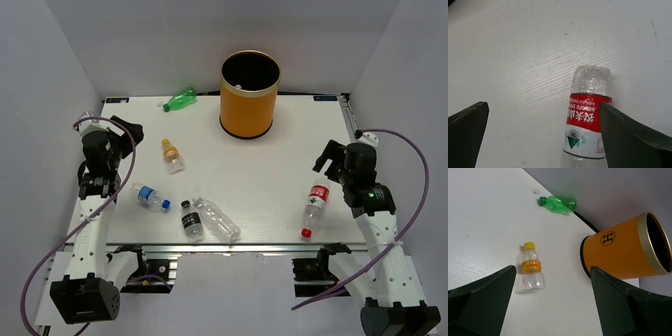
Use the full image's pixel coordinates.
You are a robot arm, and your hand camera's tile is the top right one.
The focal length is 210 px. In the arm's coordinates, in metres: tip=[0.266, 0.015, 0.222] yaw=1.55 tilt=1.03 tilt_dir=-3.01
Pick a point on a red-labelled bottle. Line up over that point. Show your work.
Red-labelled bottle: pixel (586, 150)
Where the gripper would land: (573, 108)
Offset right in the image ~ 0.018 m
Offset up in the image ~ -0.057 m
Image right, in the arm's axes = (cos(yaw), sin(yaw)) = (cos(1.55), sin(1.55)) = (0.021, 1.000)
Image up, in the arm's axes = (-sin(yaw), cos(yaw)) = (-1.000, 0.021)
Move = offset right * image right + offset up * image up = 0.018 * (0.021, 1.000) + (-0.057) * (-1.000, 0.021) = (0.057, 0.017) m
New position = tip + move = (0.266, 0.015) + (0.057, 0.017) = (0.323, 0.032) m
Distance to move = sqrt(0.057**2 + 0.017**2) = 0.059 m
Lined up before moving (within 0.02 m)? 0.059 >= 0.02, so no
